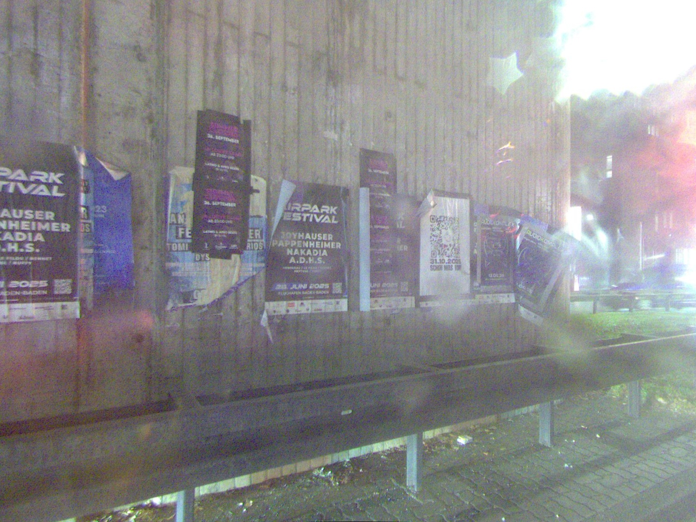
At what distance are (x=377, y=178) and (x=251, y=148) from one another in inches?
37.7

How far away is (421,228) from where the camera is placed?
3373 mm

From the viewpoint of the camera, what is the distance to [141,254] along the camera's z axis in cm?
239

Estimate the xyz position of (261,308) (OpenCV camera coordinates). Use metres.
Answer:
(-0.54, 0.29, 2.68)

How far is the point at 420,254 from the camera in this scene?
3.38 metres

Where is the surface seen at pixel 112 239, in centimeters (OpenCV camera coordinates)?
(-126, -11, 234)

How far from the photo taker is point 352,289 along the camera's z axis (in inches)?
120

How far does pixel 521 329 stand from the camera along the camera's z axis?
3988 millimetres

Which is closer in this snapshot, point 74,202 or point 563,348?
point 74,202

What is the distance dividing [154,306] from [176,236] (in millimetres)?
391

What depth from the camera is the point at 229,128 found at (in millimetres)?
2578

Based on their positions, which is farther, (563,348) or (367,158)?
(563,348)

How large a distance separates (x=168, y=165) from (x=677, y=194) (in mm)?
60056

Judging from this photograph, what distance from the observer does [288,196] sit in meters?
2.81

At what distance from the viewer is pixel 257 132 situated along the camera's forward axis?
2.68 metres

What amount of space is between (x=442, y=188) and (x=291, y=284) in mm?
1528

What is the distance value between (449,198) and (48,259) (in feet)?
8.96

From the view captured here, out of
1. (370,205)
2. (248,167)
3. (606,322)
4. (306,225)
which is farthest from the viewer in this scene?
(606,322)

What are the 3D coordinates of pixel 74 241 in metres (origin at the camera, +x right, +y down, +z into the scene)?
(-1.39, -0.09, 2.21)

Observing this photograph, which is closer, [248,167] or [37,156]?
[37,156]

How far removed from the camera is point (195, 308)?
247cm

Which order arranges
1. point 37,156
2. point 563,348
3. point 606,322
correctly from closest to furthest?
point 37,156, point 563,348, point 606,322

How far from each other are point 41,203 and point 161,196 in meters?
0.55
